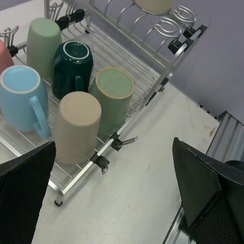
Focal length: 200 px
From fingertips to the dark teal mug seen at x=73, y=66, what's the distance (cm)? Answer: 25.6
lateral delta fingertips to the beige tumbler seen at x=76, y=127
Use cm. Use signs: + is right. Answer: -5.8
How far is the sage green mug seen at x=114, y=97 from my fingertips (cm)? Answer: 20.4
Give me the range from the camera to the beige tumbler seen at x=76, y=127. Use cm. Answer: 27.8
